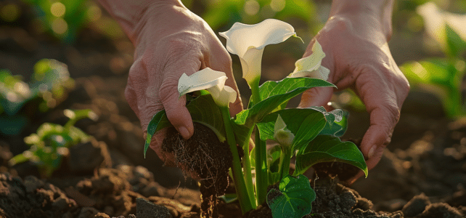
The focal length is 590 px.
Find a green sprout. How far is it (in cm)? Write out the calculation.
Position in the image: (54, 142)
Endpoints: (10, 165), (93, 112)
Span in the image = sqrt((93 - 10)^2 + (165 - 112)^2) = 98 px
Physical span ≈ 13.7 cm
Depth = focal length * physical span / span in the image = 590 * 13.7 / 98 = 82.5 cm
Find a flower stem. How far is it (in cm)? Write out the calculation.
Position in the image: (259, 151)
Endpoints: (255, 80), (263, 202)
Span in the image = sqrt((263 - 255)^2 + (202 - 80)^2) = 122 px
Physical span ≈ 11.7 cm
Depth = focal length * physical span / span in the image = 590 * 11.7 / 122 = 56.6 cm
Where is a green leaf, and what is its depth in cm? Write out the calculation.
Position in the image: (276, 97)
Endpoints: (234, 120), (321, 79)
Span in the image = sqrt((321 - 234)^2 + (120 - 79)^2) = 96 px
Physical span ≈ 8.3 cm
Depth = focal length * physical span / span in the image = 590 * 8.3 / 96 = 51.0 cm
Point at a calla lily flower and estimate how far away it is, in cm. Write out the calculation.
Position in the image: (255, 43)
Endpoints: (239, 56), (284, 22)
Span in the image = sqrt((284 - 239)^2 + (56 - 22)^2) = 56 px
Physical span ≈ 5.0 cm
Depth = focal length * physical span / span in the image = 590 * 5.0 / 56 = 52.7 cm
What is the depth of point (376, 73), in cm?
60.9
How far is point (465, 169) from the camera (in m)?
0.887
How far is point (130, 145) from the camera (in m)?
0.980
